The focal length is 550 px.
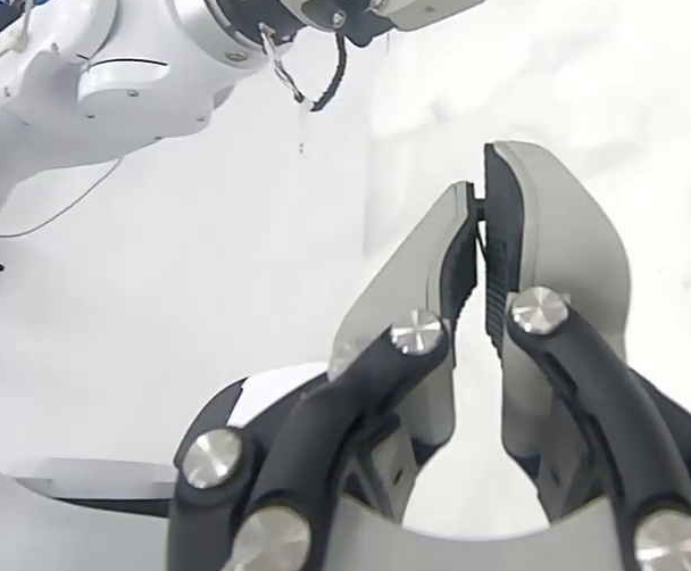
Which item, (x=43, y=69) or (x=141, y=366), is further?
(x=141, y=366)

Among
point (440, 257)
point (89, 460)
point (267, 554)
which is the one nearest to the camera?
point (267, 554)

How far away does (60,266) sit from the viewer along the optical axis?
353.7 cm

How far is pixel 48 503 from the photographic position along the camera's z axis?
480 millimetres

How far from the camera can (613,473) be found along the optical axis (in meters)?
0.064

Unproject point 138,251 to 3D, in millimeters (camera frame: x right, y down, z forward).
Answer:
(-942, -164, 2786)

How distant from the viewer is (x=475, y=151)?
0.365m

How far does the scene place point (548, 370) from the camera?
0.079 metres

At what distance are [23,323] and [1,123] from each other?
3698mm

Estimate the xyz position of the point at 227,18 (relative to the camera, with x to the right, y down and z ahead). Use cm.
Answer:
(-6.5, -14.6, 29.8)

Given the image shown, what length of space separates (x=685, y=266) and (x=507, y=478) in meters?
0.143

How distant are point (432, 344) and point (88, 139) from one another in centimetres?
38.2

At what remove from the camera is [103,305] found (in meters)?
2.897

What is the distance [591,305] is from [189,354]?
7.108 feet

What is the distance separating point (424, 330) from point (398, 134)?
0.380 meters

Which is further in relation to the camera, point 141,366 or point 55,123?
point 141,366

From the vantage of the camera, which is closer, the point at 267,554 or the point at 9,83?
the point at 267,554

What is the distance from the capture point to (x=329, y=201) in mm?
1593

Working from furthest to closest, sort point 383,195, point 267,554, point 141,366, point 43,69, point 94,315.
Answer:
1. point 94,315
2. point 141,366
3. point 383,195
4. point 43,69
5. point 267,554

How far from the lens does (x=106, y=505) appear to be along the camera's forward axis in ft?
1.730

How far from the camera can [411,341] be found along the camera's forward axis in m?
0.083

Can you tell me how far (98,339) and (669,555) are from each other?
3.002 m

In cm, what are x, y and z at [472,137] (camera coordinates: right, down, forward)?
(9.2, -10.4, 37.2)
